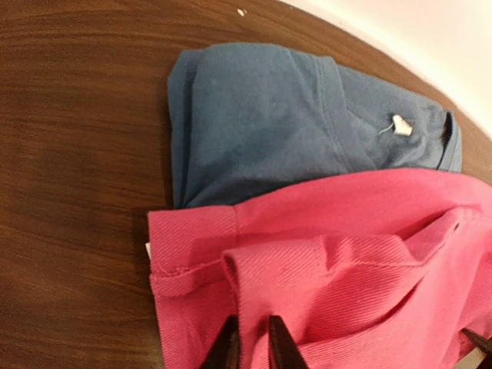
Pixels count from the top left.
To keep the part of the magenta-pink ribbed cloth shirt seen at (371, 261) in the shot while discarding one half, right or left, which half goes?
(A) left
(B) right

(A)

Laying a cloth over one half of the frame, left or right, which half leaves the part of the magenta-pink ribbed cloth shirt seen at (371, 261) uncovered?
(A) right
(B) left

(B)

If the camera rolled a half turn around its lens axis, which side of the image would the small pale tag seen at (403, 128) be on, right or left?
(A) right
(B) left

(B)

